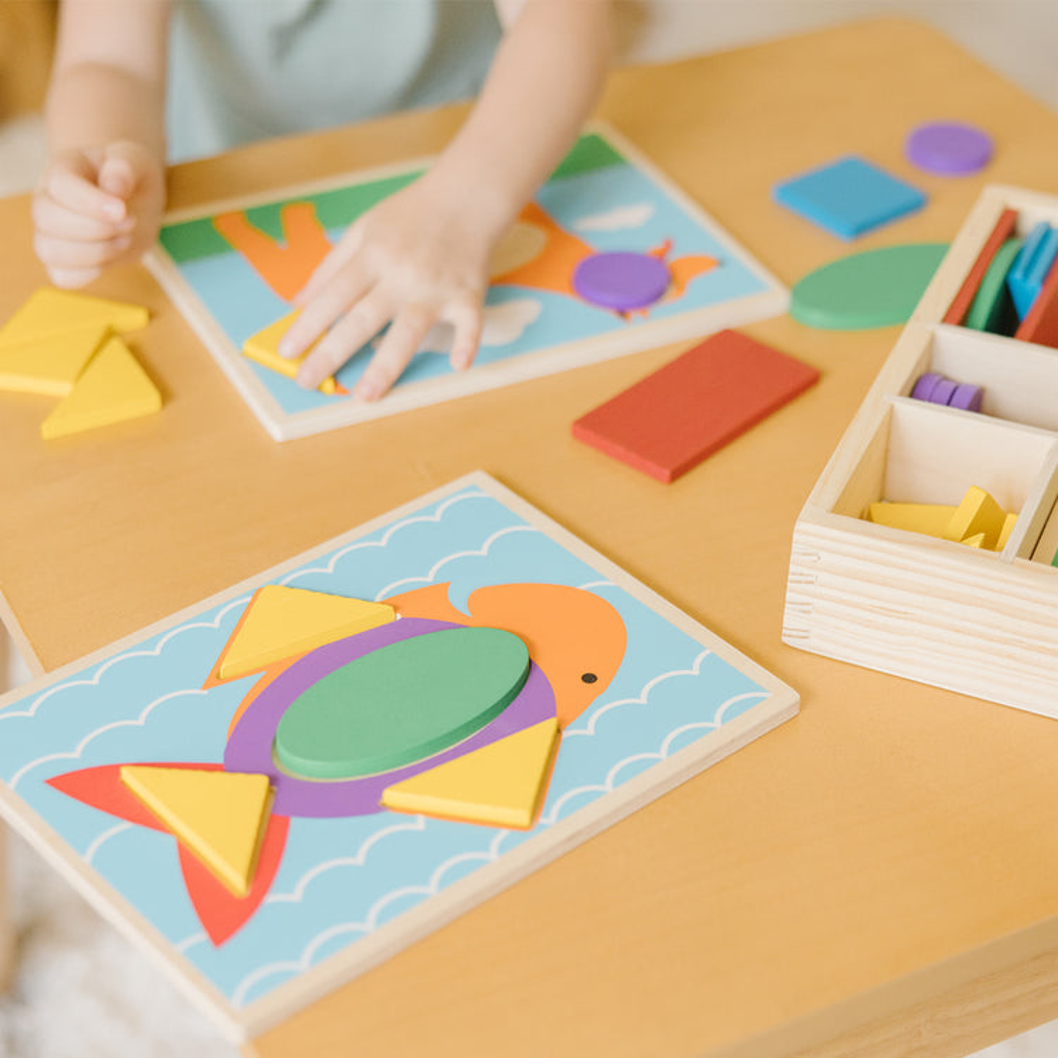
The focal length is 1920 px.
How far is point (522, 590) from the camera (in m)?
0.667
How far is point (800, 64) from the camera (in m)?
1.032
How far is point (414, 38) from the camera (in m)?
1.119
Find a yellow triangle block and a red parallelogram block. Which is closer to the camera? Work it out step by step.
Yellow triangle block: pixel (485, 782), depth ≈ 59.2 cm
Red parallelogram block: pixel (694, 404), depth ≈ 75.4 cm
Depths: 59.2 < 75.4
Answer: yellow triangle block
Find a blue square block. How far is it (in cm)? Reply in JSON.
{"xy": [848, 196], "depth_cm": 88.8}
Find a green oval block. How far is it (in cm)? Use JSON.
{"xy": [402, 704], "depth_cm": 61.7}
